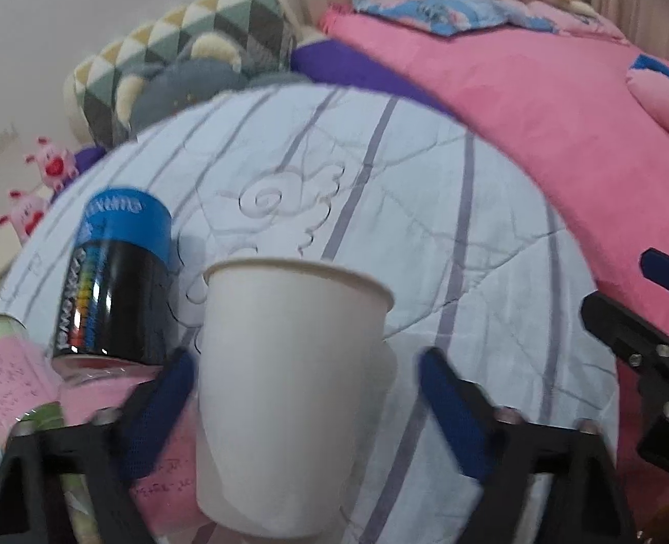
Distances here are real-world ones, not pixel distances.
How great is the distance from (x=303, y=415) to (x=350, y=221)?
0.398 feet

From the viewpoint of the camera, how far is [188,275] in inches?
7.15

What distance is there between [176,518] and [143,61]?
0.97m

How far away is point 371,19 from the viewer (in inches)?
29.65

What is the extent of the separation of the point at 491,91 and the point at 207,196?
0.57 meters

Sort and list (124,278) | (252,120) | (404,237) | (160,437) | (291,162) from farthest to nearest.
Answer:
(252,120) > (291,162) > (404,237) > (124,278) > (160,437)

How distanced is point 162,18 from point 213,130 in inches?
31.73

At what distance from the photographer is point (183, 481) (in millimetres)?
89

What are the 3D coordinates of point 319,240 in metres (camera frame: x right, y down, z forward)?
(-0.008, -0.018, 0.178)

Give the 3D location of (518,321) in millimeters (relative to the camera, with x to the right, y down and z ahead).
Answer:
(91, 24, 135)

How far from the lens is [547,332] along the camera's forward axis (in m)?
0.13

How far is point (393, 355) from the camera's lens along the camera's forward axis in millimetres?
138

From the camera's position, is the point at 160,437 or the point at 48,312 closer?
the point at 160,437

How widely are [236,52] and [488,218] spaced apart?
782mm

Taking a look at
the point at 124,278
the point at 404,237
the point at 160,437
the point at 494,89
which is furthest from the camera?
the point at 494,89

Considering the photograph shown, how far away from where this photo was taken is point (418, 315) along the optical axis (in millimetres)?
146

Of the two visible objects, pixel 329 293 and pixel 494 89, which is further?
pixel 494 89

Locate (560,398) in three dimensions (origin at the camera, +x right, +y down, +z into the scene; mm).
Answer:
(107, 59, 112)

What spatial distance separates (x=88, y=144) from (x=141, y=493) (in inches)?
39.86

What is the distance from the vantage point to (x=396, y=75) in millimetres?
544

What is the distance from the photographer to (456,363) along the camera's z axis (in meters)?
0.13

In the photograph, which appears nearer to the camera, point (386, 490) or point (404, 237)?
point (386, 490)

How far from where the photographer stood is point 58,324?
0.350 ft
